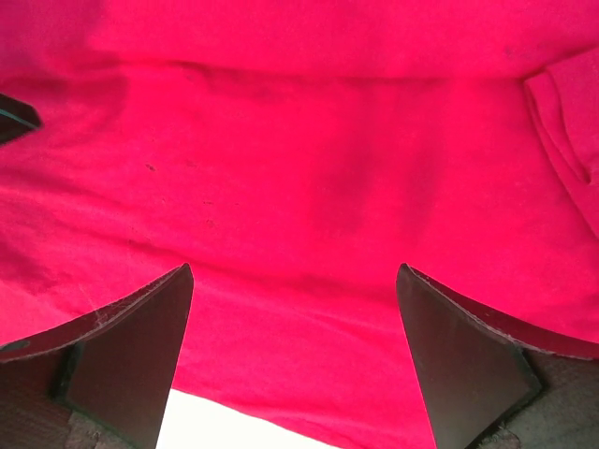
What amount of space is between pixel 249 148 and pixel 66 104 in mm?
125

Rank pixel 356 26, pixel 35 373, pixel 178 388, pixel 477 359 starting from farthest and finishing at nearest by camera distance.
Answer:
1. pixel 178 388
2. pixel 356 26
3. pixel 477 359
4. pixel 35 373

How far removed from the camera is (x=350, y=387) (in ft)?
0.807

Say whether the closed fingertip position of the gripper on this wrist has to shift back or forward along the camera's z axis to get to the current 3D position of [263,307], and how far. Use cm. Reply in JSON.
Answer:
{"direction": "forward", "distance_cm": 9.3}

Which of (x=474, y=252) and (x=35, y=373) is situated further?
(x=474, y=252)

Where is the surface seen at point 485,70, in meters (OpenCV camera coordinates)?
(0.100, -0.082, 0.193)

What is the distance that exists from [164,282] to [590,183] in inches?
8.70

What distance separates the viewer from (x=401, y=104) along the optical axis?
203mm

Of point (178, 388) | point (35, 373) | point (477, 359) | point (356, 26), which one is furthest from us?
point (178, 388)

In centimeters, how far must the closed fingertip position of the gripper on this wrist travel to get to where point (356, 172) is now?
9.2

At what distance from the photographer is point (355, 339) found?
0.779 feet

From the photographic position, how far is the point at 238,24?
20.6 cm

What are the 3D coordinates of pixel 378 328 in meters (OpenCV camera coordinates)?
(0.051, 0.066, 0.232)

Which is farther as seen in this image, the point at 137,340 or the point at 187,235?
the point at 187,235

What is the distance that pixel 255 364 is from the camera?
0.254 meters

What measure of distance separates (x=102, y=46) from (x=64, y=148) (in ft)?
0.235

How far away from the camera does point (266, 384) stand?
0.256 m

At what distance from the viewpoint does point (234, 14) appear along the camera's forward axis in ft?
0.674

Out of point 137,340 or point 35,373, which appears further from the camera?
point 137,340

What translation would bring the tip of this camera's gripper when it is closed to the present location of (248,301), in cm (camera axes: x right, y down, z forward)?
(-3.1, 3.0, 9.4)

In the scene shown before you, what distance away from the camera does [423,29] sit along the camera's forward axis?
19.3 cm

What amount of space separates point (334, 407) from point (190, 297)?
0.157 m

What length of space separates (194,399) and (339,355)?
0.118 m

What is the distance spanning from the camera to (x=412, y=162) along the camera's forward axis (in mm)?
209

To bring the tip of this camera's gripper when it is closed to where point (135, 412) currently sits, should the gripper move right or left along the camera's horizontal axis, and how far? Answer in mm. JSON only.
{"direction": "left", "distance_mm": 42}

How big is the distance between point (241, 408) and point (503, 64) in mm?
275

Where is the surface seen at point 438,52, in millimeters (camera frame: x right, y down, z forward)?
(75, -93, 195)
